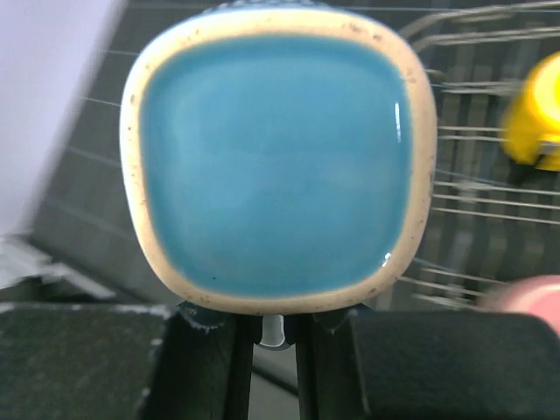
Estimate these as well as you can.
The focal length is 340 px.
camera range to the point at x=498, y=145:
38 cm
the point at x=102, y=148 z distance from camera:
63 cm
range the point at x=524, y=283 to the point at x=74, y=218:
66 cm
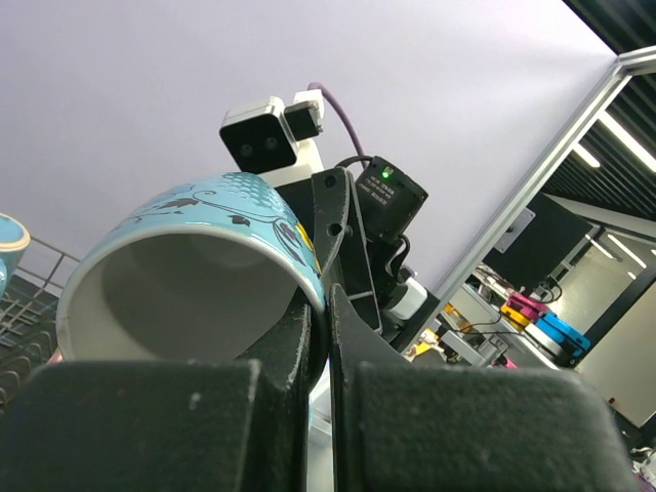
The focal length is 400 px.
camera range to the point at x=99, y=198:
71 cm
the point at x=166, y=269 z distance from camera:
17 cm
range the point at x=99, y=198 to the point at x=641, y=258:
542 cm
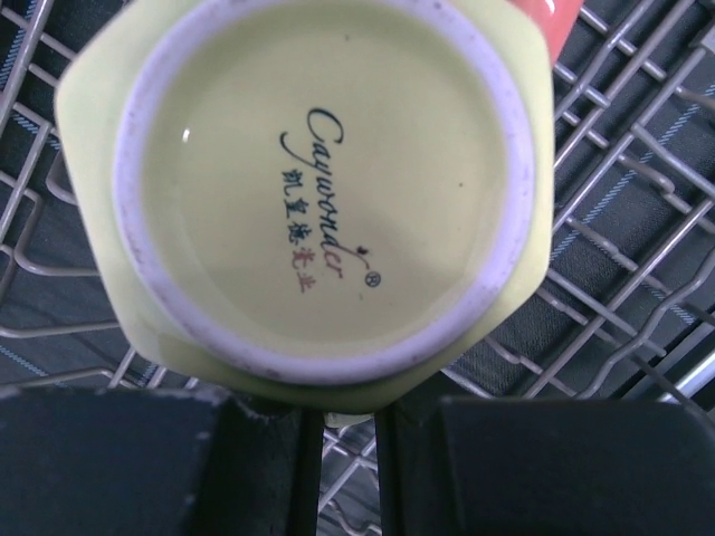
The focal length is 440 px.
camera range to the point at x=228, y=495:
4 cm
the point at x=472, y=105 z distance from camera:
7 cm
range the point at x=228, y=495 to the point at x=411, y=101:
6 cm
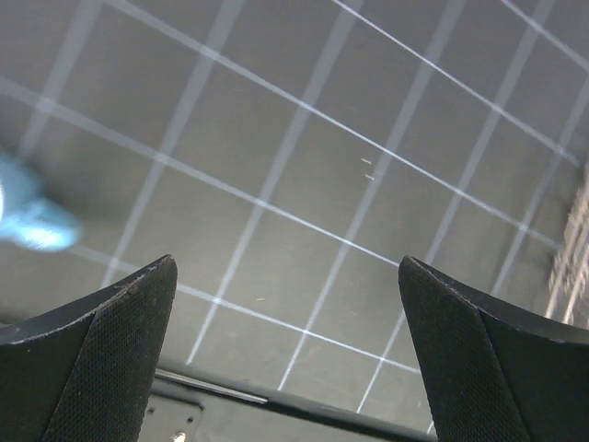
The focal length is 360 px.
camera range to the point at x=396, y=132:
39 cm
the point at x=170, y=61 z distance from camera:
33 cm
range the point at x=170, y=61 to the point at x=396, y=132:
24 cm
